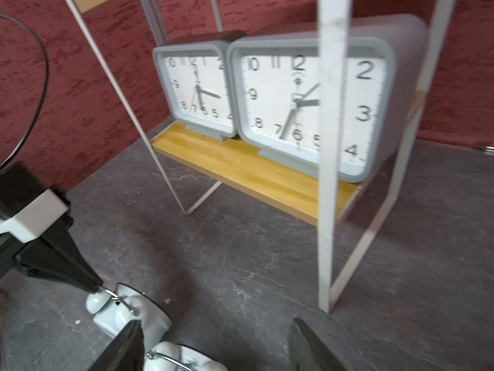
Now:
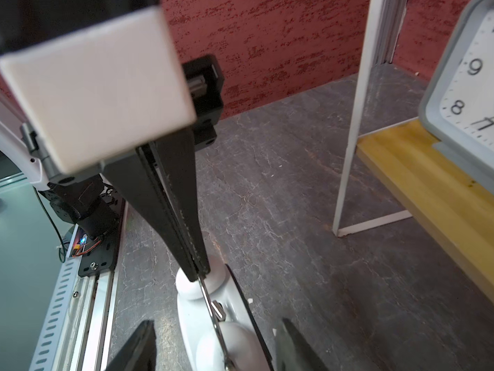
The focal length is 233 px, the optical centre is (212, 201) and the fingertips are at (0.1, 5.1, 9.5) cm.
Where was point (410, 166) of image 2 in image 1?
[187, 146]
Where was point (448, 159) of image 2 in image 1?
[194, 131]
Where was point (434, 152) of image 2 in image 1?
[189, 131]
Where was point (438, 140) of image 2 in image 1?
[185, 124]
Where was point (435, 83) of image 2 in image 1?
[168, 96]
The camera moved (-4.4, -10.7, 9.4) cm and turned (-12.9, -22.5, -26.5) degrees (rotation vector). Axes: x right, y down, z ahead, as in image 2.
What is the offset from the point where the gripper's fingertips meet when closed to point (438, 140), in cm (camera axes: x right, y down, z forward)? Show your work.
Same point in image 1: (185, 124)
Lens distortion: small
Corrected for the turn = (185, 124) rotated by (12.9, 22.5, 26.5) degrees = (337, 72)
Shift in x = 337 - 438 = -101 px
Pixels from centre = 337 - 212 = 125 px
Depth = (focal length * move right - pixels from centre * move ahead) / shift = (233 * (-4.4) - 125 * 9.4) / (-101) = (-1025.2 - 1175) / (-101) = -2200.2 / (-101) = 21.8 cm
Right of the camera: about 21.2 cm
Down from the camera: about -5.3 cm
From the fingertips = (right, down, depth) - fingertips = (21.2, -5.3, 21.8) - (0.1, 5.1, 9.5) = (21.1, -10.4, 12.3) cm
Between the fingers? no
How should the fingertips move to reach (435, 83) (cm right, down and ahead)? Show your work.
Same point in image 1: (168, 96)
Lens distortion: small, but non-square pixels can throw off triangulation
Depth by eye: about 20.4 cm
Right of the camera: about 19.6 cm
Down from the camera: about -9.6 cm
From the fingertips = (right, down, depth) - fingertips = (19.6, -9.6, 20.4) - (0.1, 5.1, 9.5) = (19.5, -14.7, 10.9) cm
Between the fingers? no
